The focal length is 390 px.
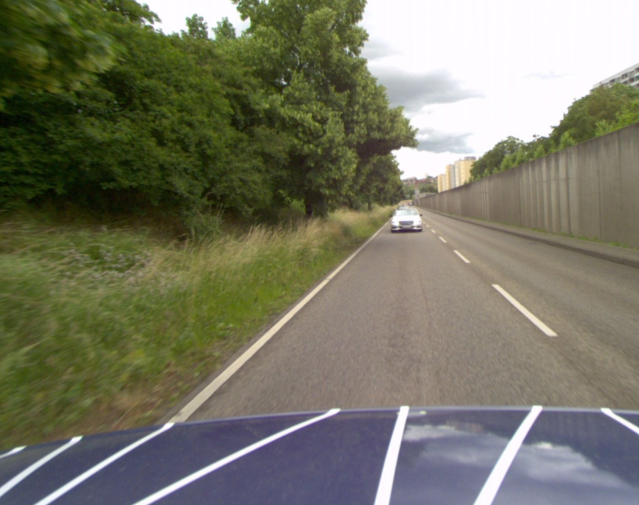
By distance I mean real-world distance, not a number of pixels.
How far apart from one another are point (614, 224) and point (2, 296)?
1269cm

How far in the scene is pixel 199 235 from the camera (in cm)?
942

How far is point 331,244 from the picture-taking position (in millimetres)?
13302

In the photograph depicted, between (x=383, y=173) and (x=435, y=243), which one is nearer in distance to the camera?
(x=435, y=243)

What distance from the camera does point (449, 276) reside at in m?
8.73

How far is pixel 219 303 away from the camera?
20.6 feet

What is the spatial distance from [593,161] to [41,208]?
541 inches

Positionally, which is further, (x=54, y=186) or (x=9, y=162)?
(x=54, y=186)

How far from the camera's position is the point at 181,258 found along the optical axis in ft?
27.3

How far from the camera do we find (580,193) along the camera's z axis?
11.7m

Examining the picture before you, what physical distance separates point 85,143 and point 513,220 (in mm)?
19669

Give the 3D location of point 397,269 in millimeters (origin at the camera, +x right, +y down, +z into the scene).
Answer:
(2175, 452, 10438)

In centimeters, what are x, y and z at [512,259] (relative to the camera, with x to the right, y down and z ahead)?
(557, 25, 1042)

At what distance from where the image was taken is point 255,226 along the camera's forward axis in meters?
14.7

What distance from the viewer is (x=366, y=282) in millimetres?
8918

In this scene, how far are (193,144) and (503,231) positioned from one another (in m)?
15.7

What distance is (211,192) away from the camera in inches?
458

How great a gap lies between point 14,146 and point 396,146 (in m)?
11.4

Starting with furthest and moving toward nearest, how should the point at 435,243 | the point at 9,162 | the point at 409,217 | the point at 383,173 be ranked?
1. the point at 383,173
2. the point at 409,217
3. the point at 435,243
4. the point at 9,162

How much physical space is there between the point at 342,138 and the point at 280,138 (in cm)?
290

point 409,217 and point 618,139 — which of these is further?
point 409,217

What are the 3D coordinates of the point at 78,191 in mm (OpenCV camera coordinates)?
(-4228, -1170, 8273)

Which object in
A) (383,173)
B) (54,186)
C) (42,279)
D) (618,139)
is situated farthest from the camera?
(383,173)
